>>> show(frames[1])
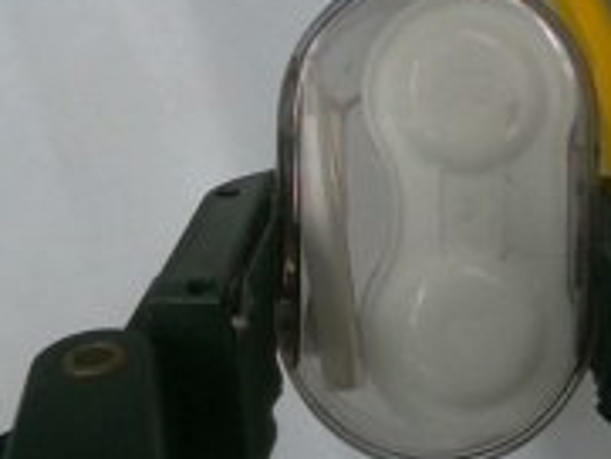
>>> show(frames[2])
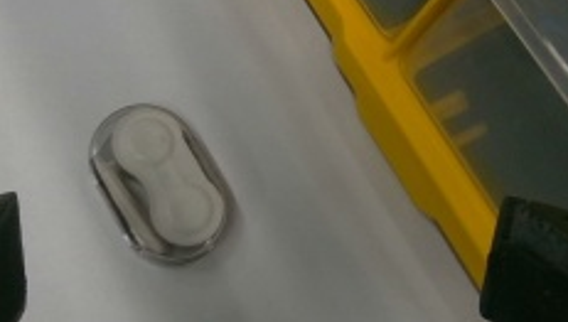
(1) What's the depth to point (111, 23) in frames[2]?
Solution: I'd say 0.231 m.
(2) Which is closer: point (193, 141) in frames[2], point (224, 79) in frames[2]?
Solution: Point (193, 141) in frames[2].
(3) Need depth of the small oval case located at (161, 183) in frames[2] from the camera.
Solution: Maybe 0.196 m.
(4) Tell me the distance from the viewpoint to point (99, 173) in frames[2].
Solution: 0.195 m from the camera.
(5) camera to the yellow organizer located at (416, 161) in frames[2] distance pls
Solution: About 0.222 m from the camera.
